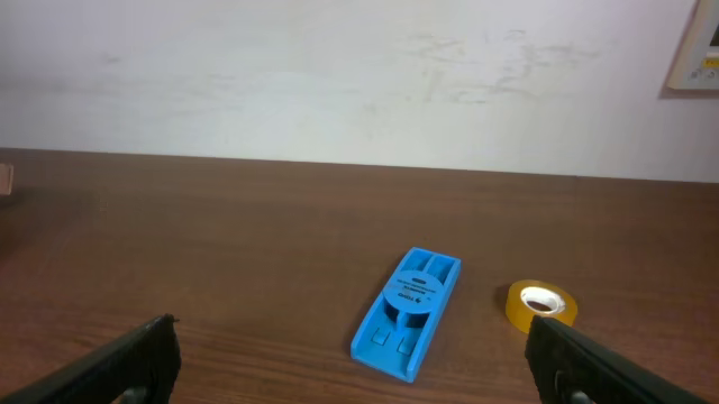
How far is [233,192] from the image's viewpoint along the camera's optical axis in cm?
55.3

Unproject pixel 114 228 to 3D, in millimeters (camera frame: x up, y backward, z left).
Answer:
(-36, -467, 313)

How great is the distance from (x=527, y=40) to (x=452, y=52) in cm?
10.3

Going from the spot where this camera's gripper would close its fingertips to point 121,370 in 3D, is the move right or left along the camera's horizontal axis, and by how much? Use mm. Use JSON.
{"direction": "left", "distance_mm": 46}

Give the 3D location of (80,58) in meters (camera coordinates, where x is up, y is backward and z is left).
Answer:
(0.248, -0.631, 0.483)

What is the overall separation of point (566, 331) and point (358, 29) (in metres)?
0.54

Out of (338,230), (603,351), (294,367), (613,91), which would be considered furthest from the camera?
(613,91)

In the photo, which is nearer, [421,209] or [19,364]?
[19,364]

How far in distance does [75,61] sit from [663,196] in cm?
97.3

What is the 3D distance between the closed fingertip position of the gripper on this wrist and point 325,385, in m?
0.20

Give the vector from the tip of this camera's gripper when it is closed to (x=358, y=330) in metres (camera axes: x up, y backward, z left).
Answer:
(-0.069, -0.197, -0.002)

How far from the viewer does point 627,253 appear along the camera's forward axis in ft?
1.34

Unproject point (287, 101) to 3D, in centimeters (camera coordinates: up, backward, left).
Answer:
(16.5, -60.8, 11.5)

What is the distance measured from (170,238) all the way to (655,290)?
0.53 meters

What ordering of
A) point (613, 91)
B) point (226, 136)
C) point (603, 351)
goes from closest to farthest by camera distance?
1. point (603, 351)
2. point (613, 91)
3. point (226, 136)

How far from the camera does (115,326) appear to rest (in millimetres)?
322

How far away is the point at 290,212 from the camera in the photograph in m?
0.50

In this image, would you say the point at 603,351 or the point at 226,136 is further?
the point at 226,136

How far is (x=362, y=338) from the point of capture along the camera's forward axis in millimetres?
287

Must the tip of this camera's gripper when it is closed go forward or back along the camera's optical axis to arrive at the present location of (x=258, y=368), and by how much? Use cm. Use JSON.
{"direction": "forward", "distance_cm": 18.9}

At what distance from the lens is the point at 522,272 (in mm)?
380

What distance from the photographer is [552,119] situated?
1.815 feet

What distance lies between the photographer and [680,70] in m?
0.49

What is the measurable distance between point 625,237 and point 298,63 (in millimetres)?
510

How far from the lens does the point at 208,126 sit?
65.3 centimetres

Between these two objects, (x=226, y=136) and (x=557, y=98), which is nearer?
(x=557, y=98)

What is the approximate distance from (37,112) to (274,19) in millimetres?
524
